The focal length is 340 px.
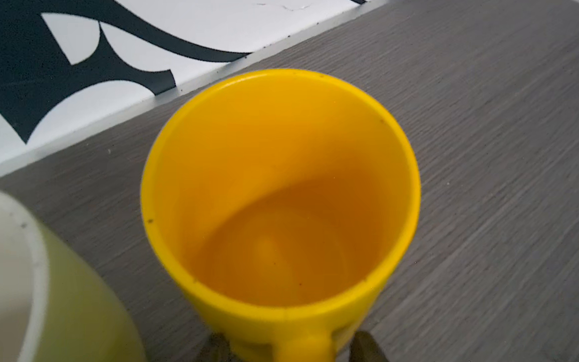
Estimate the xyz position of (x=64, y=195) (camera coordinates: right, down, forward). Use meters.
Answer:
(-0.143, 0.008, 0.213)

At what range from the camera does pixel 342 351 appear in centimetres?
16.4

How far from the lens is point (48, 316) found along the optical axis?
0.241ft

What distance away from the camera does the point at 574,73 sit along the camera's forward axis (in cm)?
27.0

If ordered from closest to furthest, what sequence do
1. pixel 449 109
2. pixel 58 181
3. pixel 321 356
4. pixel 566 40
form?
pixel 321 356, pixel 58 181, pixel 449 109, pixel 566 40

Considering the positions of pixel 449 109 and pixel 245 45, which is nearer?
pixel 449 109

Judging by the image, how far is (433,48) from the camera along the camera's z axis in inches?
11.41

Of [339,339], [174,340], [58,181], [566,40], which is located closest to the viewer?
[339,339]

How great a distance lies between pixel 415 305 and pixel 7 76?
285 mm

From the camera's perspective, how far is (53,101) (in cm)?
24.5

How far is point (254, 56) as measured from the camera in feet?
1.03

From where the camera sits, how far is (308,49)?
292 millimetres

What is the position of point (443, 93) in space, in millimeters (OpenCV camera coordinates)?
(120, -64, 260)

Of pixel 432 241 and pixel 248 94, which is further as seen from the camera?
pixel 432 241

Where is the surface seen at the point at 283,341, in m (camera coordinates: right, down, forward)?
(-0.002, 0.038, 0.087)

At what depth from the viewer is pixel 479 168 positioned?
22.1cm

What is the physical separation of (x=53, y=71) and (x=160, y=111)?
2.97 inches

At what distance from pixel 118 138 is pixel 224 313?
0.20 m

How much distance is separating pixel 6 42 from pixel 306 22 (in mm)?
245

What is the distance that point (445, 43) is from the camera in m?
0.29

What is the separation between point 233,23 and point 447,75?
18.7 centimetres
